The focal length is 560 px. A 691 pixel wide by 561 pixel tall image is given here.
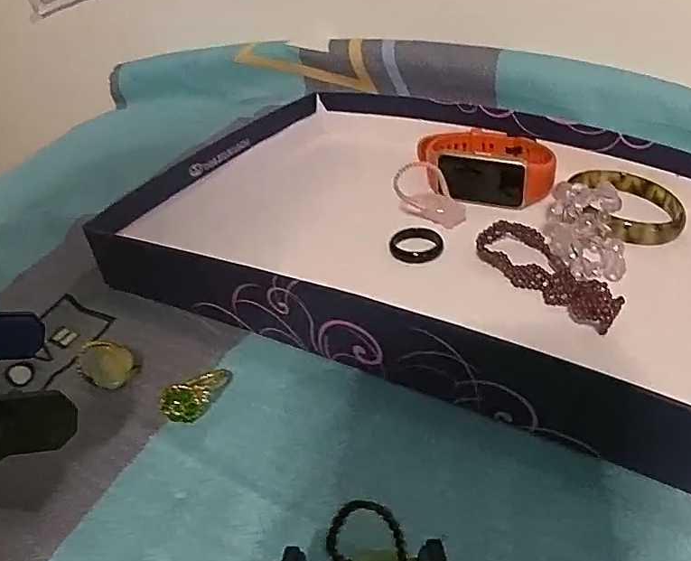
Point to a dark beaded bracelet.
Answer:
(550, 272)

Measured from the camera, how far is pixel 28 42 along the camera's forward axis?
0.68 m

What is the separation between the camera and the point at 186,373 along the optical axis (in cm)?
18.9

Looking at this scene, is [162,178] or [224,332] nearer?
[224,332]

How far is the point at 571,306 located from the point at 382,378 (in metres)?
0.08

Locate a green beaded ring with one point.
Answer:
(193, 397)

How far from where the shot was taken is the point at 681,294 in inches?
7.64

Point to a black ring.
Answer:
(415,245)

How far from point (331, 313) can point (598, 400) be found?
0.08 metres

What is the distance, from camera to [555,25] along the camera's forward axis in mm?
340

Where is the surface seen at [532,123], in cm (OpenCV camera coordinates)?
(9.9, -9.0, 28.4)

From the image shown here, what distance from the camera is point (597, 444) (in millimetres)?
134

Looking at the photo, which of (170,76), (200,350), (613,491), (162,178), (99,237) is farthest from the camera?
(170,76)

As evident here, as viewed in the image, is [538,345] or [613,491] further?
[538,345]

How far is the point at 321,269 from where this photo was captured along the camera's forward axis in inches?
8.96

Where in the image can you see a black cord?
[399, 539]

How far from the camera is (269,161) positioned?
31.9 cm

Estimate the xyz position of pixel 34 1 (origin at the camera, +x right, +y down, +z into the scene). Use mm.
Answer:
(-422, -425, 624)

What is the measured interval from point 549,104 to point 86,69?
57.7 cm

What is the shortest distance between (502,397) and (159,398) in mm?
113

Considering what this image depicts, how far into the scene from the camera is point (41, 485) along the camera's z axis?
15.4cm

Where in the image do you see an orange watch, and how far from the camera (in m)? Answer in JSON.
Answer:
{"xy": [487, 166], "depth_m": 0.246}

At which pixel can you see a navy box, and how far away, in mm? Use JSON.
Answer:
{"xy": [445, 352], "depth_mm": 150}
